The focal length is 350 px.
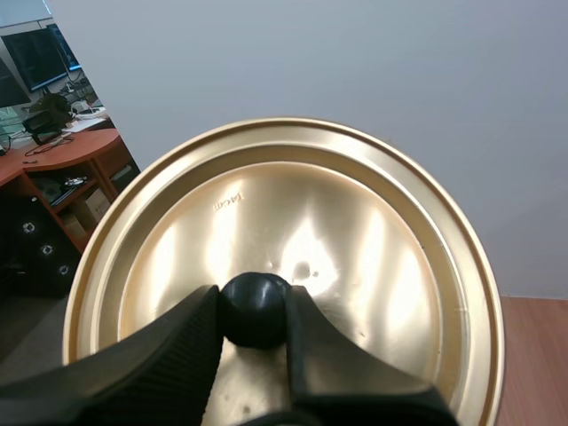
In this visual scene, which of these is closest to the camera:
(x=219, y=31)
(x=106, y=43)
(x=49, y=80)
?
(x=219, y=31)

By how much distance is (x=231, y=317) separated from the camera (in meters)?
0.119

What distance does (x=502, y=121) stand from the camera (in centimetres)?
41.0

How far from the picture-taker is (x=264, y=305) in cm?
11.7

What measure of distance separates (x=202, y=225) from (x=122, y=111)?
1.472 ft

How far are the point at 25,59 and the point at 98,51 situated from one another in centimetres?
282.1

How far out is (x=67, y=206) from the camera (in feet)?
7.420

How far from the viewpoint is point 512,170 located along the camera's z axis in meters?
0.445

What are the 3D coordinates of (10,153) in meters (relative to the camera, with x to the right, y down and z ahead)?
(-1.743, -0.363, 2.126)

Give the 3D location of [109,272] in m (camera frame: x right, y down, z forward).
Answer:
(-0.080, 0.026, 0.151)

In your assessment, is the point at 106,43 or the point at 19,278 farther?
the point at 19,278

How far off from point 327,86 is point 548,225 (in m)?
0.366

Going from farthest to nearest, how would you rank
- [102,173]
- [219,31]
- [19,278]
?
[102,173] → [19,278] → [219,31]

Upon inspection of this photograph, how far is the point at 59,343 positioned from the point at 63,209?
2.882ft

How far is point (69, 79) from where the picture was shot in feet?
9.726

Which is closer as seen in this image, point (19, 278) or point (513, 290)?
point (513, 290)

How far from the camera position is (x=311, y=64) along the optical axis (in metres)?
0.418

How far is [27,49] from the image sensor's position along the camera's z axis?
101.08 inches

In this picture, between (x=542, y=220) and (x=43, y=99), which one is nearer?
(x=542, y=220)

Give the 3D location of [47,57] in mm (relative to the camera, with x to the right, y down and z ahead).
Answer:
(-1956, -1250, 2752)

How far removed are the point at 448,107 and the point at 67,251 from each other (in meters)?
2.357

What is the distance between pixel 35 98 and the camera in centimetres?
221.9

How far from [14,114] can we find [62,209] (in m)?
0.685
